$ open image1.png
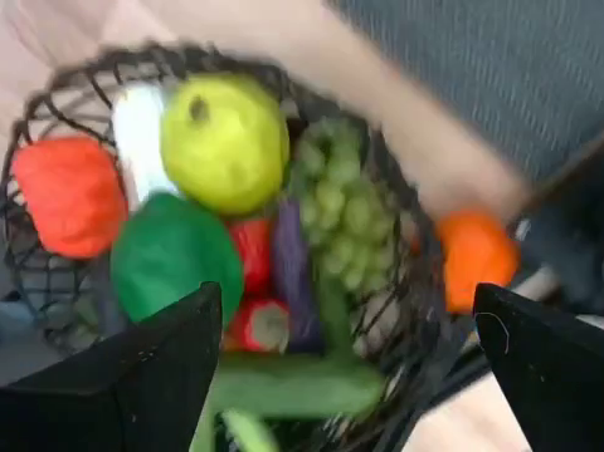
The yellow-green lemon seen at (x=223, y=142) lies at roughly 0.203 meters from the camera.
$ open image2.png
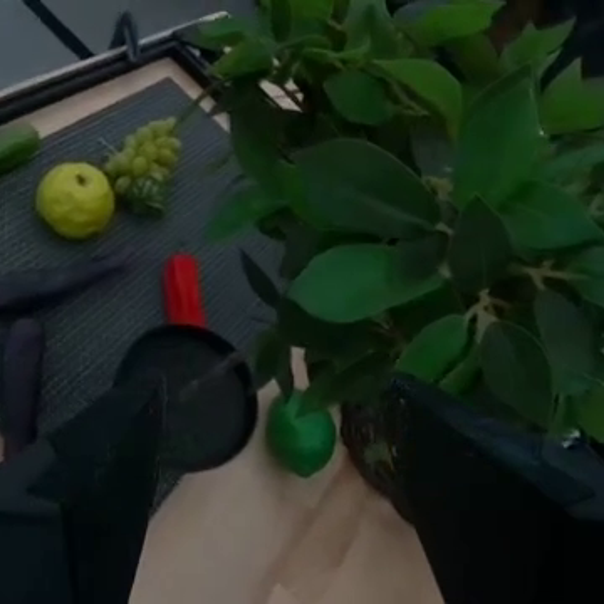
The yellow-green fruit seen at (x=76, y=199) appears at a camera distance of 0.519 meters.
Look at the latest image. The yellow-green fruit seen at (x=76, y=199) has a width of 0.076 meters.
